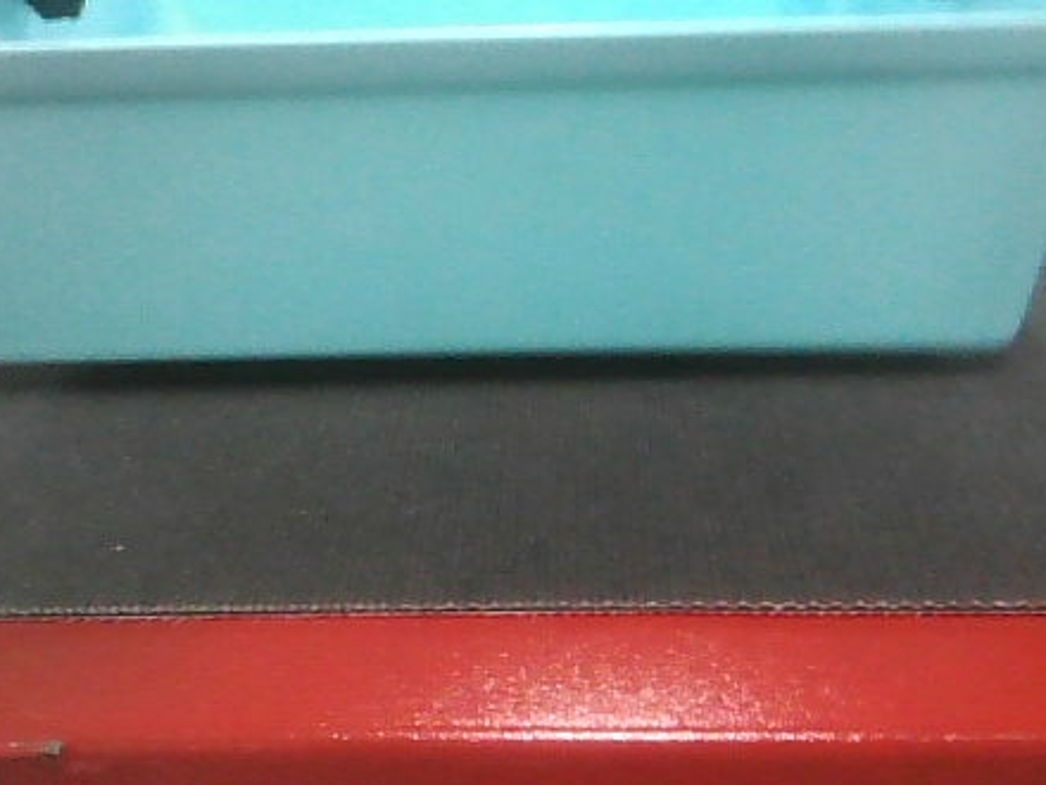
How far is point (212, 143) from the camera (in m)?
0.292
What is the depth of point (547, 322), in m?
0.323
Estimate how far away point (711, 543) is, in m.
0.272
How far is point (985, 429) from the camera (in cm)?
31.4
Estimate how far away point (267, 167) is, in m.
0.297
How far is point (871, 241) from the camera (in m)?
0.308
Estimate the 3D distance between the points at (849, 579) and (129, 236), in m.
0.198
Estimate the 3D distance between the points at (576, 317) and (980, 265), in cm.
10.9
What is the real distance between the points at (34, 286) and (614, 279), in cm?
15.7
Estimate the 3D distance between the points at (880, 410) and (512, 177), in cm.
12.1
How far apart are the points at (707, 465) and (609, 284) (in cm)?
5.4
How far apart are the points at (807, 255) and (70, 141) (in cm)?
19.1
